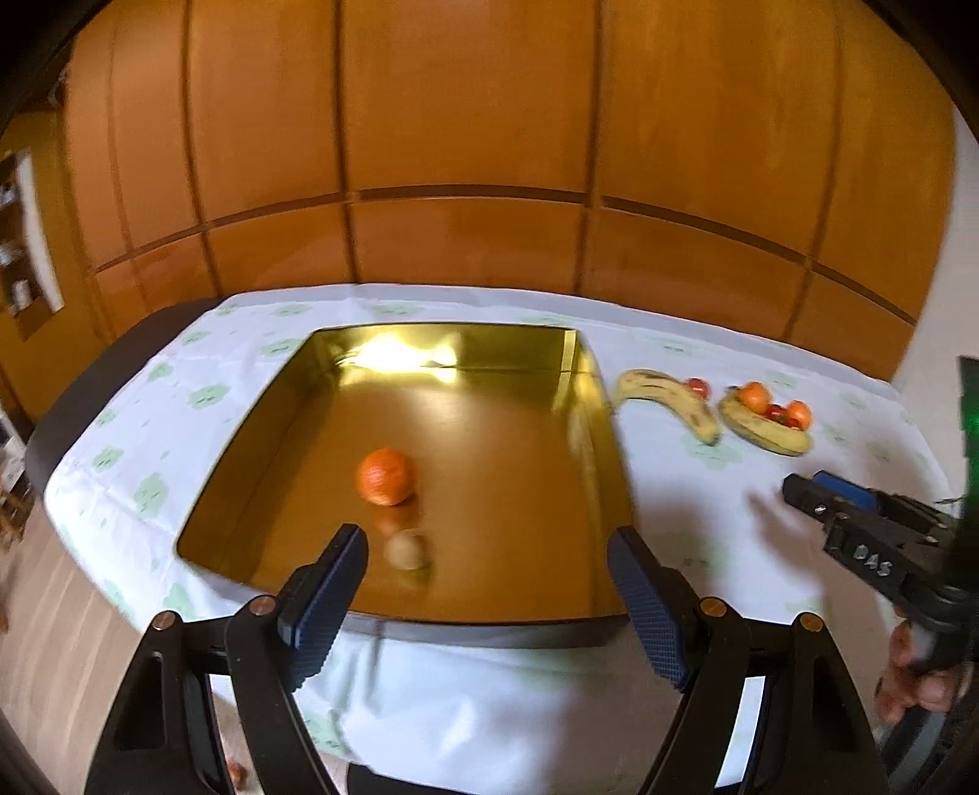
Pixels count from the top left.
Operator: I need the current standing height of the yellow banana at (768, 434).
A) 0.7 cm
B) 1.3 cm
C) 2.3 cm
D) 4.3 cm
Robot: C)
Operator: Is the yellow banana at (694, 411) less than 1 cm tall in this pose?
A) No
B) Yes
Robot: A)
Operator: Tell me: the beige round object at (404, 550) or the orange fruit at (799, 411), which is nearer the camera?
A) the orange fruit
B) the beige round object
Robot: B)
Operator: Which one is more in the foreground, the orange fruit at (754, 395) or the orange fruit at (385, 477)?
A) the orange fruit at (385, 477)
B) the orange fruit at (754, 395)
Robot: A)
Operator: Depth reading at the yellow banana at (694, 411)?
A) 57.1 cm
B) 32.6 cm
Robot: B)
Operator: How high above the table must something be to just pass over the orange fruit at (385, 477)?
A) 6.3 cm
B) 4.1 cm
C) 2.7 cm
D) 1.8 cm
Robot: B)
